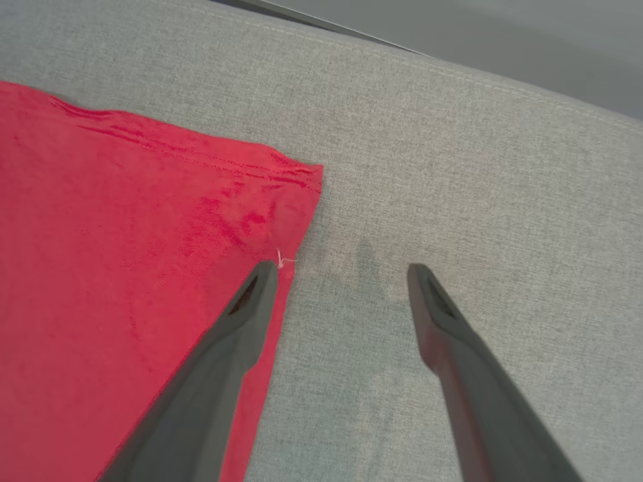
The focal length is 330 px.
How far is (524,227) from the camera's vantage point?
0.669ft

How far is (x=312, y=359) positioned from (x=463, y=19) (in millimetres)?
376

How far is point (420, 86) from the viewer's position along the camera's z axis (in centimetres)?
20.6

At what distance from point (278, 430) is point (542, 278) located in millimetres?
190

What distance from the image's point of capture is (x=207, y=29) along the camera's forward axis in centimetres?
20.3

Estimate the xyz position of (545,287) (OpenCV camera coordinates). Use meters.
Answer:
(0.142, 0.030, 0.204)

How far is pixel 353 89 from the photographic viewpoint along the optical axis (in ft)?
0.674

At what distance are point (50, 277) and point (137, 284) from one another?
5.2 centimetres

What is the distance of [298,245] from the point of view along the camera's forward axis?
0.196 metres

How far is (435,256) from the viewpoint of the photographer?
20.0cm

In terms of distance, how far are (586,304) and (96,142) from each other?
32.0cm

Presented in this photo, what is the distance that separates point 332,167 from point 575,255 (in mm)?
165

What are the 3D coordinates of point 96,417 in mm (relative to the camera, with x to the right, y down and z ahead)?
(-135, 106, 196)

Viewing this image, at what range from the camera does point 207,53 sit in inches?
7.94

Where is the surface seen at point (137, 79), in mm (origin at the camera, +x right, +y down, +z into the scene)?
(-111, -97, 197)

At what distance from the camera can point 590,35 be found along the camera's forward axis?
314 millimetres

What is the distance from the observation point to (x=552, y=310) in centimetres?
20.4

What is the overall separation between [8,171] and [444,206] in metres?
0.262
